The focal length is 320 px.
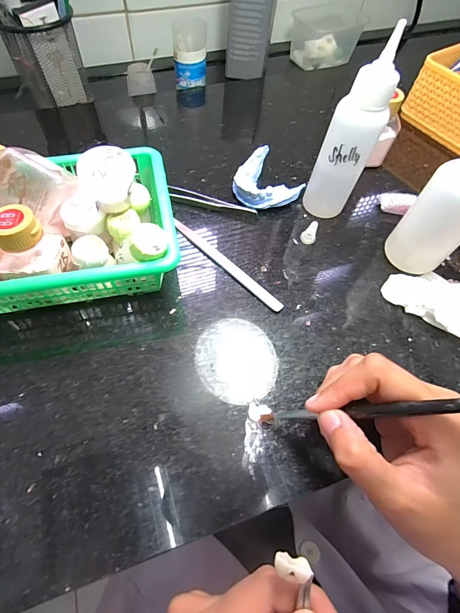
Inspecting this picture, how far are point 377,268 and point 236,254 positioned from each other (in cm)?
12.5

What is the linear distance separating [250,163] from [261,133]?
0.268 m

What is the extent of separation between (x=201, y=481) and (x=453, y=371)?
7.88 inches

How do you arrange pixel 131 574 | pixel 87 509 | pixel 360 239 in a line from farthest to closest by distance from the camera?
pixel 131 574 → pixel 360 239 → pixel 87 509

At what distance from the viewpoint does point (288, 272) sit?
288mm

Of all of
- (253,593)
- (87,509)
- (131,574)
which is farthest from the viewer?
(131,574)

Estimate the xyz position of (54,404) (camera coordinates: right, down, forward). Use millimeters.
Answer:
(-121, 67, 218)

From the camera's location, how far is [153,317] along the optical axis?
258mm

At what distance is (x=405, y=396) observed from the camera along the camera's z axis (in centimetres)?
16.7

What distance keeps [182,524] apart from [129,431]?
6.3 centimetres

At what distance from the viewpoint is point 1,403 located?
21.6 centimetres

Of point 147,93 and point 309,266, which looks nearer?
point 309,266

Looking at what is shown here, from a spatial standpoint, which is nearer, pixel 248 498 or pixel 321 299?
pixel 248 498

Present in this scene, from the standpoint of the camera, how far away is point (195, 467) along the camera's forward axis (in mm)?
209

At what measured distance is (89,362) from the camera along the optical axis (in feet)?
0.771

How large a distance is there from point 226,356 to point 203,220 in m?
0.140

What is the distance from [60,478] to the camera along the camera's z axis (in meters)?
0.198

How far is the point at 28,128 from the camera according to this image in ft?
1.508

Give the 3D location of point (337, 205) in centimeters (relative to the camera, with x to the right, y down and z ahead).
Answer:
(10.4, -9.9, 31.7)

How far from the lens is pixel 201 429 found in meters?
0.220

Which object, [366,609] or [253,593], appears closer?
[253,593]

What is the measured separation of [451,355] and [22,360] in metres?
0.323

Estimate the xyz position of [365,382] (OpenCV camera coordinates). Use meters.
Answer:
(0.070, 0.039, 0.175)
